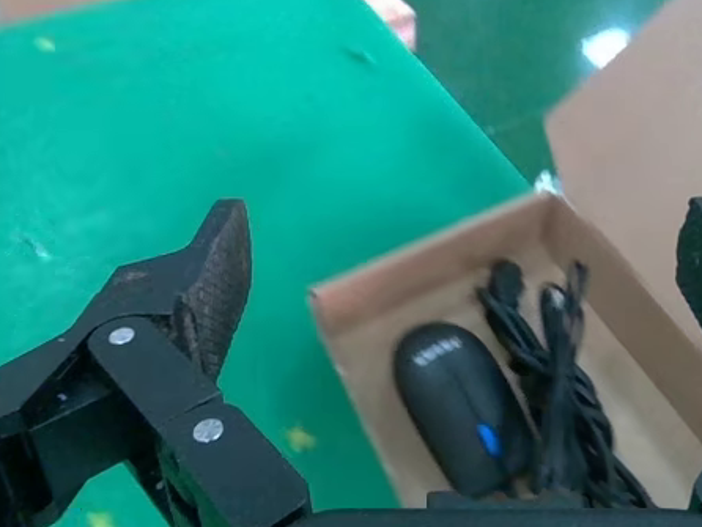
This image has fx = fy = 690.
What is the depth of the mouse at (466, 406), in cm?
39.2
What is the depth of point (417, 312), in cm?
46.5
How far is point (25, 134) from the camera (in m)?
0.579
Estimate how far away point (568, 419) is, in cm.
36.4
